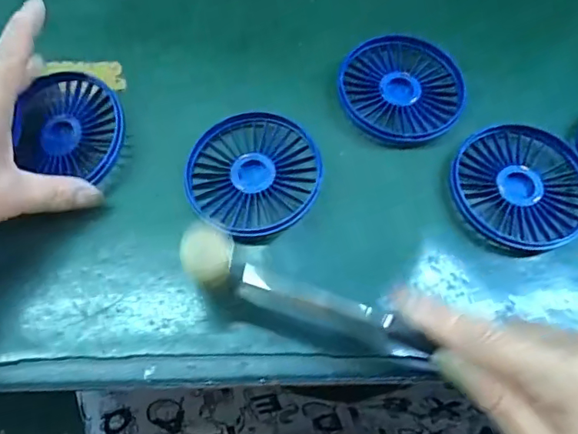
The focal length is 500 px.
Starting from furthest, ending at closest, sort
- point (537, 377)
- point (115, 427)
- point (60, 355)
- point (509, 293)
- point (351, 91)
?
point (115, 427) > point (351, 91) > point (509, 293) > point (60, 355) > point (537, 377)

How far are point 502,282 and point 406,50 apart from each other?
17.5 centimetres

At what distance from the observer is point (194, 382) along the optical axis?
28.7 centimetres

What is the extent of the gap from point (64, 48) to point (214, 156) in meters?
0.15

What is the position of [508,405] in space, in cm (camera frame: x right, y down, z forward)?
(9.7, 8.4, 23.1)

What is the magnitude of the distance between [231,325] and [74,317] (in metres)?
0.09

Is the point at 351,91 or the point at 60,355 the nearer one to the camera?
the point at 60,355

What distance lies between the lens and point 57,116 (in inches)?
12.75

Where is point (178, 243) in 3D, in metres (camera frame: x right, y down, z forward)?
(-0.070, 0.017, 0.310)

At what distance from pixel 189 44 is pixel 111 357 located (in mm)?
233

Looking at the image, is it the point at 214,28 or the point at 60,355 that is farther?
the point at 214,28

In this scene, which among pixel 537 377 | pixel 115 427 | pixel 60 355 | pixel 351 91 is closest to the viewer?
pixel 537 377

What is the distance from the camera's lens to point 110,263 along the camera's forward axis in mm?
306

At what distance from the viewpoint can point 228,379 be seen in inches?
11.43

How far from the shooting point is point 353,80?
0.36 meters

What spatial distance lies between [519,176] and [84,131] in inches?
11.41

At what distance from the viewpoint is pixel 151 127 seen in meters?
0.35

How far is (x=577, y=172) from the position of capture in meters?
0.34

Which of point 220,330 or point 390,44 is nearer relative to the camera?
point 220,330

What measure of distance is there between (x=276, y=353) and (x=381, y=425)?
0.24 m

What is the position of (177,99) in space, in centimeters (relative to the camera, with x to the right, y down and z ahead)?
(-8.1, -8.5, 35.5)

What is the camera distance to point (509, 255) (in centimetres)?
32.7

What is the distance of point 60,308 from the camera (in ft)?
0.95
